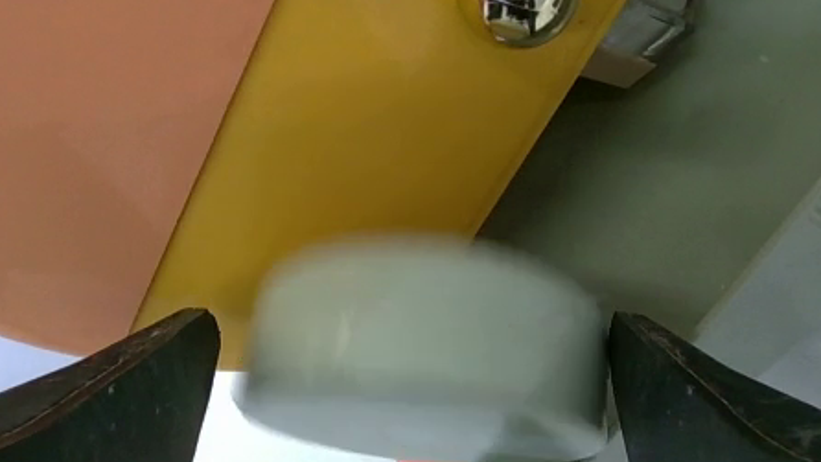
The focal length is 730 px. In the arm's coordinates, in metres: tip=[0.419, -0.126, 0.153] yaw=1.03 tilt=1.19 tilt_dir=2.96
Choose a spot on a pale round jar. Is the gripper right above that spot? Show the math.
Pale round jar: at (422, 350)
Spot straight below the gripper: (409, 327)
Gap right in the picture ≈ 0.018 m
Gap up in the picture ≈ -0.005 m
Picture right, in the arm's axes = (cos(yaw), sin(yaw)) = (cos(1.03), sin(1.03)) = (0.515, 0.857)
Picture up, in the arm's axes = (-sin(yaw), cos(yaw)) = (-0.857, 0.515)
Move = gap right × picture right + gap up × picture up = 0.018 × (0.515, 0.857) + (-0.005) × (-0.857, 0.515) = (0.014, 0.013) m
Goal = tip + move = (0.419, -0.126) + (0.014, 0.013) = (0.433, -0.113) m
Length of the move = √(0.014² + 0.013²) = 0.019 m
Lined up (within 0.02 m)? 0.019 < 0.02, so yes
